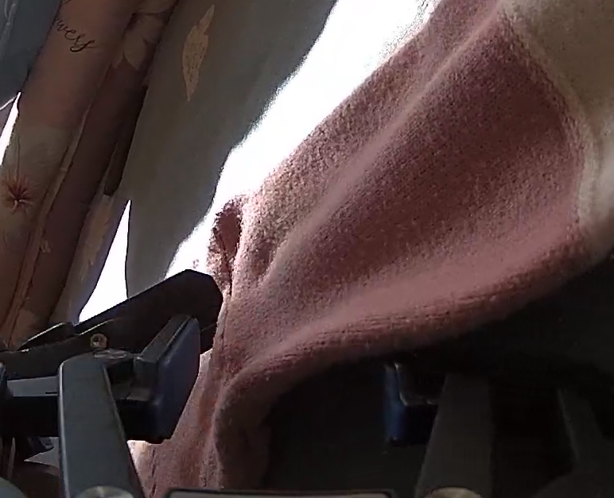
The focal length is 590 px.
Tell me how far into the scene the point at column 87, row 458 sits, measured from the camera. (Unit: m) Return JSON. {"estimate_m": 0.068}
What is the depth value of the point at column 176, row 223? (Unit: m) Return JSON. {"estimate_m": 0.420}
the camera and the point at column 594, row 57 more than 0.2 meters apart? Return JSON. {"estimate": false}
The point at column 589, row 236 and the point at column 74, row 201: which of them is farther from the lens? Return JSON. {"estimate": "point at column 74, row 201"}
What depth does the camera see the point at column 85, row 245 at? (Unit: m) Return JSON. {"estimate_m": 0.907}
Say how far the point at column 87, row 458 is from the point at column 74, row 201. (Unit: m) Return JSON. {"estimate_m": 1.003}
